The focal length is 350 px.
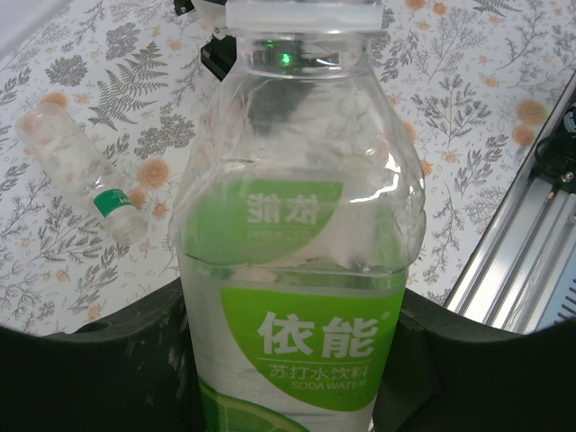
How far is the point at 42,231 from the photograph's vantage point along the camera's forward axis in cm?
43.4

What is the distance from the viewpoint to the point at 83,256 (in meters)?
0.422

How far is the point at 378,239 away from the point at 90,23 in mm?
645

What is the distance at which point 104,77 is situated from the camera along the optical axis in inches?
20.09

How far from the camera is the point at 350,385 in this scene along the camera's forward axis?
0.088 m

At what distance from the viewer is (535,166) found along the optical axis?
43.9cm

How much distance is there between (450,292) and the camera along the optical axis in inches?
15.58

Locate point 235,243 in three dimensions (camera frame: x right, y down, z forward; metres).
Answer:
(-0.011, 0.006, 0.080)

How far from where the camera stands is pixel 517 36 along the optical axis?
51.2 cm

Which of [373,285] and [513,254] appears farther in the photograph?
[513,254]

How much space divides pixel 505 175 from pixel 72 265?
54.3cm

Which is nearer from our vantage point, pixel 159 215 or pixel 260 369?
pixel 260 369

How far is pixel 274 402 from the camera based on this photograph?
90 mm

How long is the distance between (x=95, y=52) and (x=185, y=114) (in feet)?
0.616

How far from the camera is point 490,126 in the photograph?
463 millimetres

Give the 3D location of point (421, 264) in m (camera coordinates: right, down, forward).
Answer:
(0.158, 0.055, 0.406)

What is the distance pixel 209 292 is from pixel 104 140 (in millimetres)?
468

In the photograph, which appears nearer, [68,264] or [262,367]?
[262,367]

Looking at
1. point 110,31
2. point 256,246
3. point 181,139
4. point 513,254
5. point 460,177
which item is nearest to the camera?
point 256,246

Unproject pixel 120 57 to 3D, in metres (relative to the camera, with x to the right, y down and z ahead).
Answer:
(-0.246, -0.239, 0.522)

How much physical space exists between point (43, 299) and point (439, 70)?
0.592 metres

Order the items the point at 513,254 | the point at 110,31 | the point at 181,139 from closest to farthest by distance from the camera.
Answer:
the point at 513,254
the point at 181,139
the point at 110,31

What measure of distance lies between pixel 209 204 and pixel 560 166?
1.640ft
